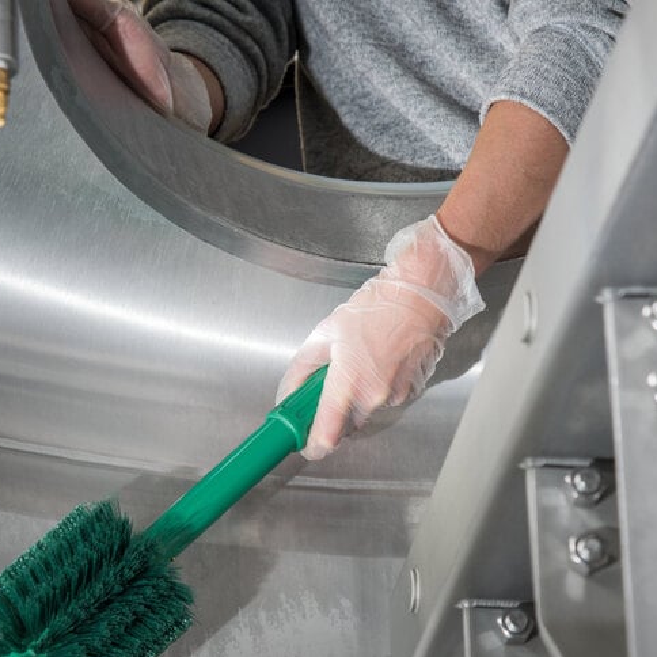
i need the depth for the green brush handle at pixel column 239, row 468 1.2 meters.
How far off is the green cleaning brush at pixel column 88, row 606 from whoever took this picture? 1.1 meters.
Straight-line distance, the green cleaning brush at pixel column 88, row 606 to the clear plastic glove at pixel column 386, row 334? 0.3 meters.
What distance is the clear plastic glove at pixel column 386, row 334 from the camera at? 1.3 meters.
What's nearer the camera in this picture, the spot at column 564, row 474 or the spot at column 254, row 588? The spot at column 564, row 474.
